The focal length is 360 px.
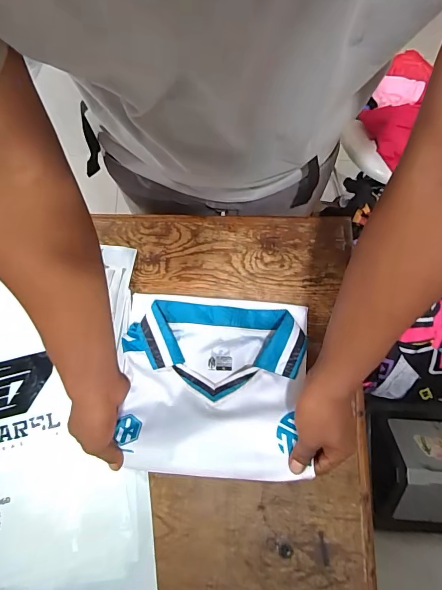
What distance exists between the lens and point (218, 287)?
0.57 m

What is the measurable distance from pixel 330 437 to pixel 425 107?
327 mm

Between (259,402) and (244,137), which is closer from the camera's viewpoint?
(244,137)

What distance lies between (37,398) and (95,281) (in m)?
0.25

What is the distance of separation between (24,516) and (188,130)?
20.66 inches

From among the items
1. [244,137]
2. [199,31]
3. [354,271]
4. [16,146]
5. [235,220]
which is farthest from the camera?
[235,220]

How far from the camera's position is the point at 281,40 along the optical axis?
211 millimetres

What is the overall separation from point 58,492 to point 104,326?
273mm

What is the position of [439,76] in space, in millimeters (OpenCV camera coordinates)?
(147, -147, 240)

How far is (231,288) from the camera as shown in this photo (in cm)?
57.3

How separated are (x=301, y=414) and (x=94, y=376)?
0.24 meters

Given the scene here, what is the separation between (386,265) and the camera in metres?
0.32

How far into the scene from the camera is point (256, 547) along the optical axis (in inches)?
19.13

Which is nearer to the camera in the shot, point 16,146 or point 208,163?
point 16,146

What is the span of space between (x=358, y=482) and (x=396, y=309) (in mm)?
312

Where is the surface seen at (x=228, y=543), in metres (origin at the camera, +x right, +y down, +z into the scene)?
(0.010, 0.342, 0.491)

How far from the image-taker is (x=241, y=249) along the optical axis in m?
0.58

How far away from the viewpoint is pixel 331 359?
380 mm

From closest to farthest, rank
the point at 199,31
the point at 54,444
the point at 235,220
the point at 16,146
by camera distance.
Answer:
the point at 199,31, the point at 16,146, the point at 54,444, the point at 235,220

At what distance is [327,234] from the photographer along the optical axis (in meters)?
0.60

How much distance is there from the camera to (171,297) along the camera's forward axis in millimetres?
559

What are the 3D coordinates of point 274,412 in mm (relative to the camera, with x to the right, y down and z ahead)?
(72, 160, 484)

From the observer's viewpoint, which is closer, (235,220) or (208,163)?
(208,163)
